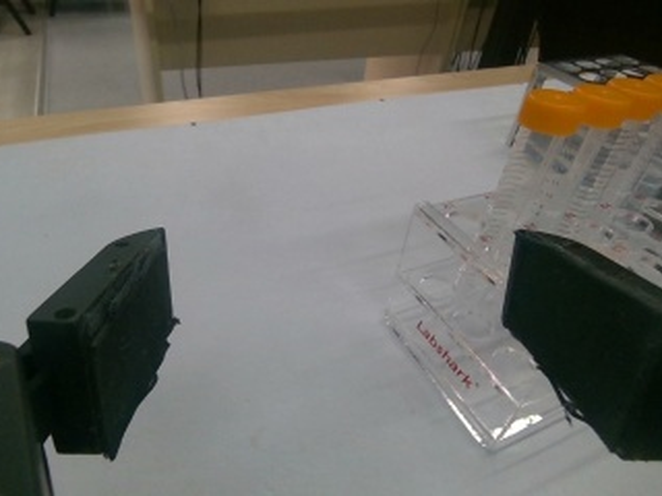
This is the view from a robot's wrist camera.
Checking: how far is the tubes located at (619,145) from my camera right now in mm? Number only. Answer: 200
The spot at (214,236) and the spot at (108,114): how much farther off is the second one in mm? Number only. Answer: 158
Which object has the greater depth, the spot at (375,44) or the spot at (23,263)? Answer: spot at (375,44)
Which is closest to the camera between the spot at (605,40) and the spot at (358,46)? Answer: spot at (605,40)
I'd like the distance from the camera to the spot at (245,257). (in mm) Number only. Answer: 265
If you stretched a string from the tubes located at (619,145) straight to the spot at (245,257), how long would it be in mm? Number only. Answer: 191
